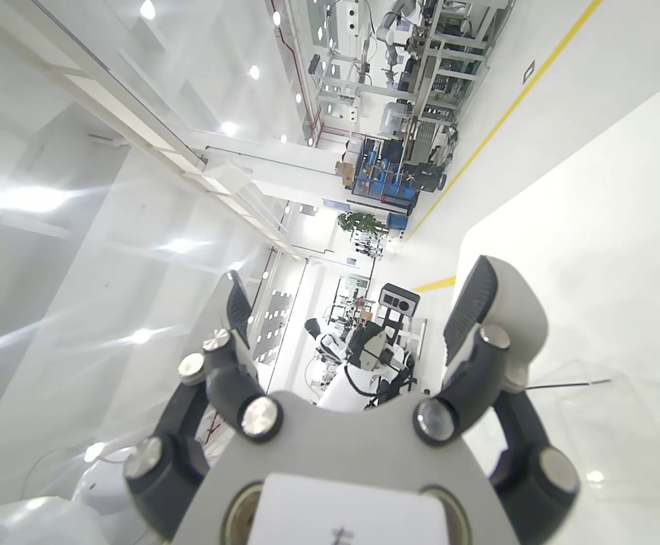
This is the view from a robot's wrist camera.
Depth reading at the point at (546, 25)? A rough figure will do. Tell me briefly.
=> 1.9 metres.
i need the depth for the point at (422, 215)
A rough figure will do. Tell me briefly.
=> Close to 4.5 metres.
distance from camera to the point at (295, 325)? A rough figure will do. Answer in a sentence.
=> The point at (295, 325) sits about 6.8 metres away.
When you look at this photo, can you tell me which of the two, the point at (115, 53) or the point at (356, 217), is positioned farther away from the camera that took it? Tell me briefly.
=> The point at (356, 217).
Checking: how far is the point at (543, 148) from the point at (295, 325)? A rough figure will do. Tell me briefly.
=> 6.6 metres or so.
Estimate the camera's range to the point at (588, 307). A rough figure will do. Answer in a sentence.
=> The point at (588, 307) sits about 0.3 metres away.
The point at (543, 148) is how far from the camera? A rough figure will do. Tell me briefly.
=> Roughly 1.5 metres from the viewpoint.
